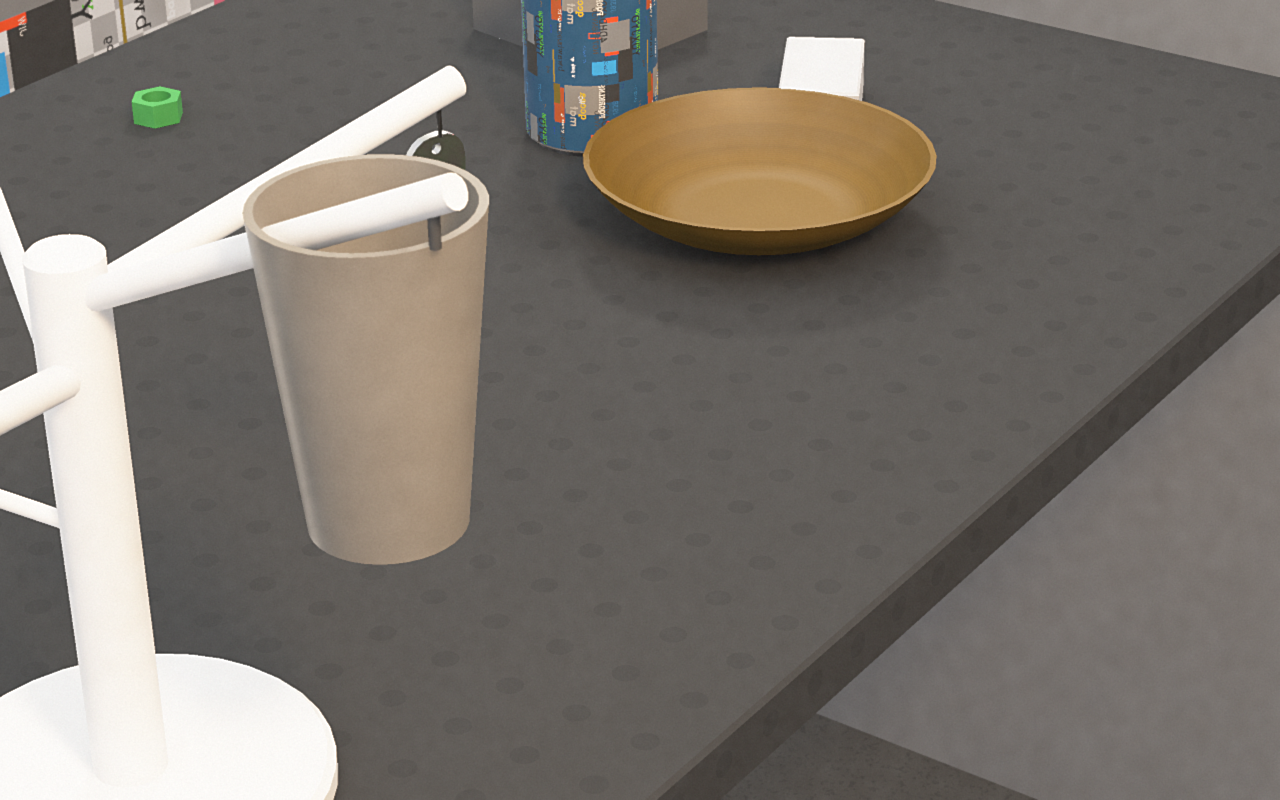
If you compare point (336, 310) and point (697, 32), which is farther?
point (697, 32)

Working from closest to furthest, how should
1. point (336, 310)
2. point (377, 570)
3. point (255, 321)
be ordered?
point (336, 310), point (377, 570), point (255, 321)

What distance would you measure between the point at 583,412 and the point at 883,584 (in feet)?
0.64

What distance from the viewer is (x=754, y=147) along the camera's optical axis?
1462mm

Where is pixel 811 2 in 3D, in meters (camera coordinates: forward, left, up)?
(1.687, -0.107, 0.249)

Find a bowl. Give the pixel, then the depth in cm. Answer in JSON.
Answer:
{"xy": [759, 168], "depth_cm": 145.5}

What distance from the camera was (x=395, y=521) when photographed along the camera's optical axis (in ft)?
2.75

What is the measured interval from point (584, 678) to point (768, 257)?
380 mm

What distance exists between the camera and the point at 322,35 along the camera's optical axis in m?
1.65

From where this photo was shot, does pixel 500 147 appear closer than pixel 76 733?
No

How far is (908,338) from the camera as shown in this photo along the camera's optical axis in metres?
1.29

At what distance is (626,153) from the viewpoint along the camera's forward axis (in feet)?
4.70

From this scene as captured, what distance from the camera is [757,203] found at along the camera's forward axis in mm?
1418

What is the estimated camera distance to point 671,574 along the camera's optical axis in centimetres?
111.1

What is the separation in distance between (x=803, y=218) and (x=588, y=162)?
0.12m

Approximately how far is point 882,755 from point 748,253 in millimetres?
984

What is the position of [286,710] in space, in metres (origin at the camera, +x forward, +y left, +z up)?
(1.007, 0.132, -0.116)

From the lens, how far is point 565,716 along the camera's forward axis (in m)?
1.02
